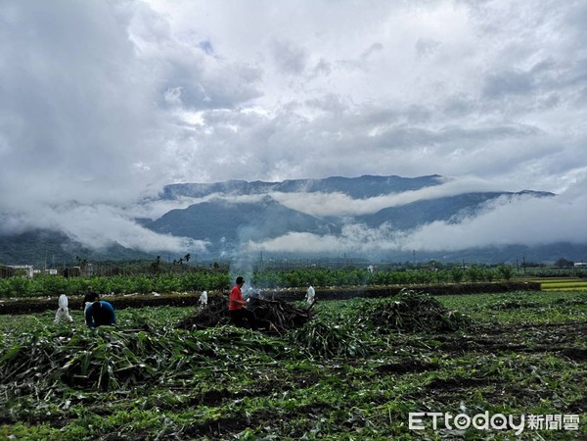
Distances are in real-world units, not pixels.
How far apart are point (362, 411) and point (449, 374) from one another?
2.57 m

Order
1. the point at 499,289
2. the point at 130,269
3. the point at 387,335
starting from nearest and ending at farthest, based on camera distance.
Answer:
the point at 387,335 < the point at 499,289 < the point at 130,269

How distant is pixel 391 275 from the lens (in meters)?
41.0

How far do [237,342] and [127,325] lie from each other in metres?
2.35

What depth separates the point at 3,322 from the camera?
1866cm

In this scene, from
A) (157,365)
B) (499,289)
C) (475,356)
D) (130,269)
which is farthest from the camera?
(130,269)

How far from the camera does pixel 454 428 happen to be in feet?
19.3

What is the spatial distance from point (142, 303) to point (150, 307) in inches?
33.9

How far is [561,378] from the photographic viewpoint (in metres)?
7.91

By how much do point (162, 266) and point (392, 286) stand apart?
1389 inches

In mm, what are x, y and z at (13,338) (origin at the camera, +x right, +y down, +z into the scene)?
(-5673, 2386, 9664)

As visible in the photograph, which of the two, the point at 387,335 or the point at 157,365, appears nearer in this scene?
the point at 157,365

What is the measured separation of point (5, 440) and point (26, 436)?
0.40 m

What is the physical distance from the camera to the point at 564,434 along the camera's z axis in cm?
565

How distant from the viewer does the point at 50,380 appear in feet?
24.8

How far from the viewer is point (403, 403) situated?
6.53m

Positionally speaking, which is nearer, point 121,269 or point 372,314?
point 372,314

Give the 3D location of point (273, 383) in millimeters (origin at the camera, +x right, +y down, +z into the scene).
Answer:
(-330, 2684, 7867)

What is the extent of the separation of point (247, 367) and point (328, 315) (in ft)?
22.9

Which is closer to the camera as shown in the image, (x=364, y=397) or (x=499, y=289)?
(x=364, y=397)

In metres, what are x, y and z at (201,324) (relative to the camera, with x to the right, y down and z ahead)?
(-2.50, 2.82, 12.91)

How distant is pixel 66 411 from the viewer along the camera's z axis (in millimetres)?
6582

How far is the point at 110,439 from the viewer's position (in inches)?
218
